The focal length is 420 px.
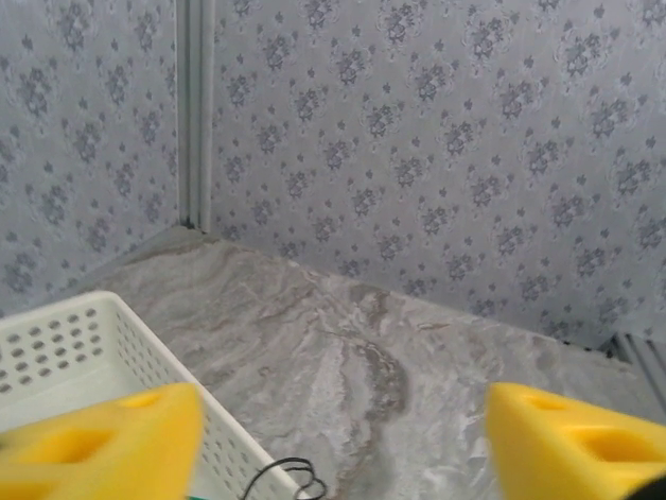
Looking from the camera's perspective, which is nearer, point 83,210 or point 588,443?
point 588,443

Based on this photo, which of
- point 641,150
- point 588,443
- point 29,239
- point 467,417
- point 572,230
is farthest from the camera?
point 572,230

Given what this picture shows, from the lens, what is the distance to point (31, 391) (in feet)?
1.202

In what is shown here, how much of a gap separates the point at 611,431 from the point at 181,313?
49.7cm

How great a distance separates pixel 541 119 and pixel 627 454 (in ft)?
1.844

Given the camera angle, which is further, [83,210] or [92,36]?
[83,210]

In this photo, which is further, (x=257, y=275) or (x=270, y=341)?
(x=257, y=275)

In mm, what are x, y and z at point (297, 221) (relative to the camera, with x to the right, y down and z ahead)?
(-61, -49, 720)

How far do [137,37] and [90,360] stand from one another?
0.415 meters

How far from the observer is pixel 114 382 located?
39.6 centimetres

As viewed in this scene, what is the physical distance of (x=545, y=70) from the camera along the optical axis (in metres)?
0.514

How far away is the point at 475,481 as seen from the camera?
14.49 inches

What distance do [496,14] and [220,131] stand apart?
1.455 feet

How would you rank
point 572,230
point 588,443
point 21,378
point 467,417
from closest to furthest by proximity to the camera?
1. point 588,443
2. point 21,378
3. point 467,417
4. point 572,230

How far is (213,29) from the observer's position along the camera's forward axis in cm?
62.6

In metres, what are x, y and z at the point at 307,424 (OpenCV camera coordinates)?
(-0.025, 0.165, 0.395)

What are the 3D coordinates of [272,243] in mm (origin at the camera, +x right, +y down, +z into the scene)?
(-110, -11, 756)

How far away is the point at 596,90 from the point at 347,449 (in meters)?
0.508

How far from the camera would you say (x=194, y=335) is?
476 millimetres

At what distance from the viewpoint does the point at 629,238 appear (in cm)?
56.6

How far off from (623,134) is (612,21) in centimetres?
13.2

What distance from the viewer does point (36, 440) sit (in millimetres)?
67

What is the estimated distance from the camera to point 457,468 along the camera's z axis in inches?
14.81
